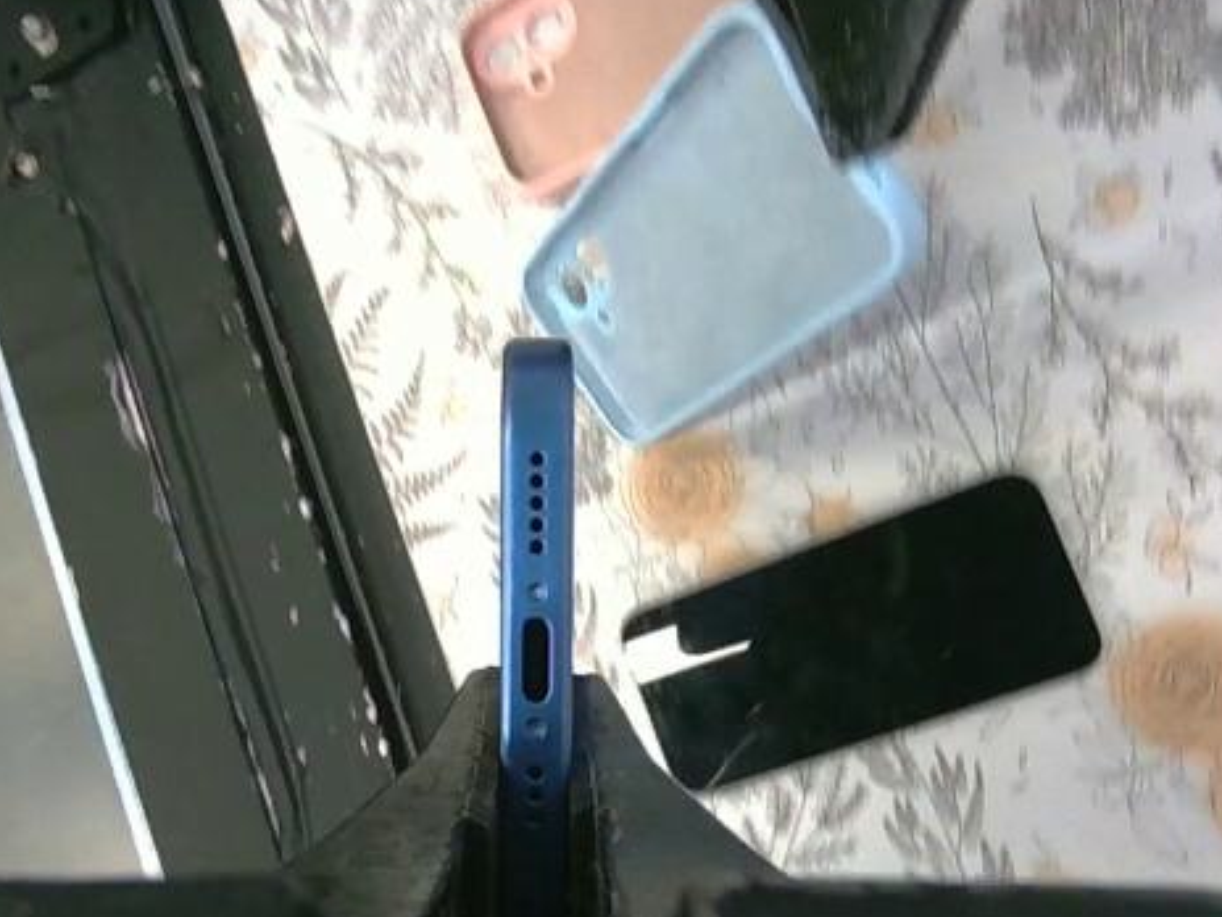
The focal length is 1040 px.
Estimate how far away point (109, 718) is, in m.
0.441
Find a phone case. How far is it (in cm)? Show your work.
Location: (720, 241)
Edge pixels: (623, 140), (795, 350)
Span in pixels = sqrt((795 - 623)**2 + (350 - 140)**2) = 271 px
Real span ~ 7.5 cm
Distance from the camera = focal length * real span / span in pixels = 1040 * 7.5 / 271 = 28.8 cm
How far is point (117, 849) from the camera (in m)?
0.441
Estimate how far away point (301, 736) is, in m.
0.414
